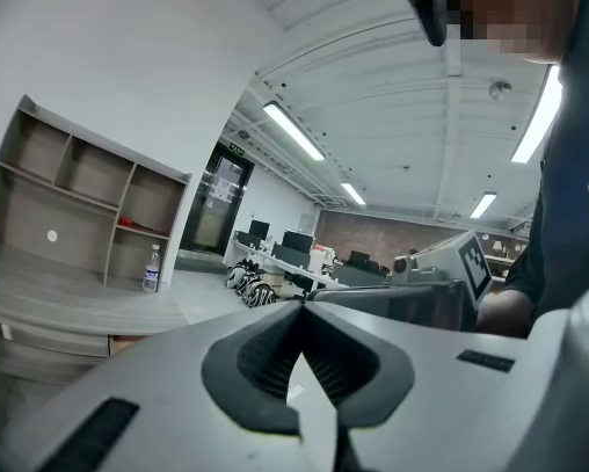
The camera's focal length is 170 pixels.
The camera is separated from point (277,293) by 334cm.
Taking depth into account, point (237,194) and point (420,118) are 389cm apart.
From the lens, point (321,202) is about 515cm away.
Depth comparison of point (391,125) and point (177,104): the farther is point (391,125).
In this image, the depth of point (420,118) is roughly 155cm.
